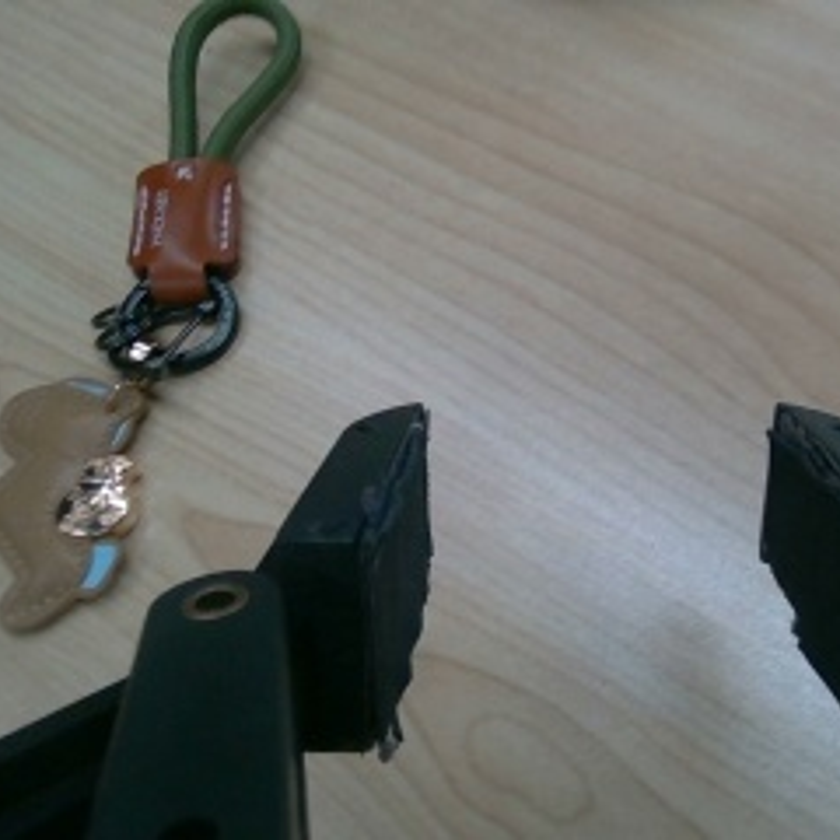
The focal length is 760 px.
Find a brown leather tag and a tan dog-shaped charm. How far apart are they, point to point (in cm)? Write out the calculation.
Brown leather tag: at (187, 197), depth ~ 19.0 cm
Tan dog-shaped charm: at (54, 516), depth ~ 16.7 cm
Gap across the image ~ 7.9 cm
Depth gap = 19.0 - 16.7 = 2.3 cm
Straight-line distance = sqrt(gap across the image**2 + depth gap**2) = sqrt(7.9**2 + 2.3**2) = 8.2 cm
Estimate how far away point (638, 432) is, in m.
0.17
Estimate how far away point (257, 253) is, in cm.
19.6
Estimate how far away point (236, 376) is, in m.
0.18
